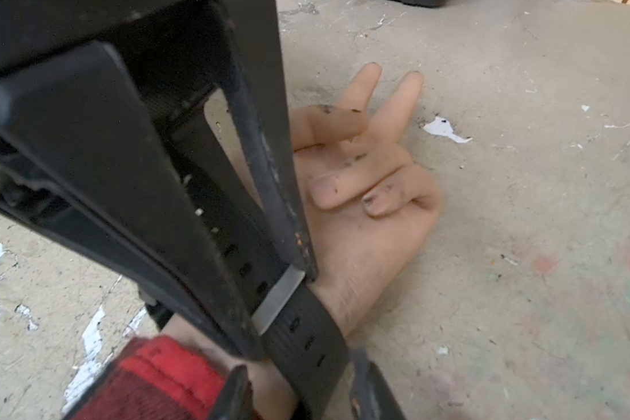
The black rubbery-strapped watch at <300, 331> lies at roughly 4.3 in from the camera.
